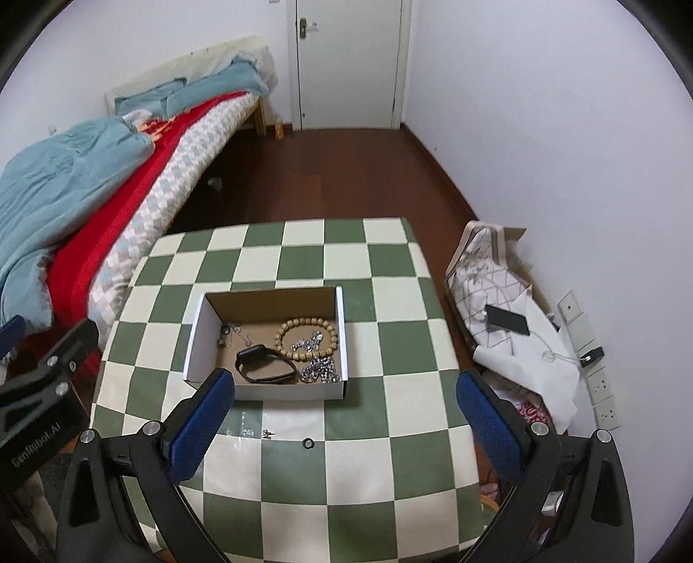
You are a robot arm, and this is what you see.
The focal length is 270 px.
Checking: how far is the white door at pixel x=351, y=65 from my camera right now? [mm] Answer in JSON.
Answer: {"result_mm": 1514}
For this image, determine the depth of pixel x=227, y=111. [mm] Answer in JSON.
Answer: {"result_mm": 1040}
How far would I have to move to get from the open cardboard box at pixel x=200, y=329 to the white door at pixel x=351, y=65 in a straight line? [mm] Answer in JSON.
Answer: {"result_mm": 2208}
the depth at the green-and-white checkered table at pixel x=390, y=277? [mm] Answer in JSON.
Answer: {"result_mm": 422}
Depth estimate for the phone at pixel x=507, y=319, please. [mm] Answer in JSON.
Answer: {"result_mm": 648}
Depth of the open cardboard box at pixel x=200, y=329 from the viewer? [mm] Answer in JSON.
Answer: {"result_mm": 294}
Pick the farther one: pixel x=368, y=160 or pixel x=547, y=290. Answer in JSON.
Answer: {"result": "pixel x=368, y=160"}
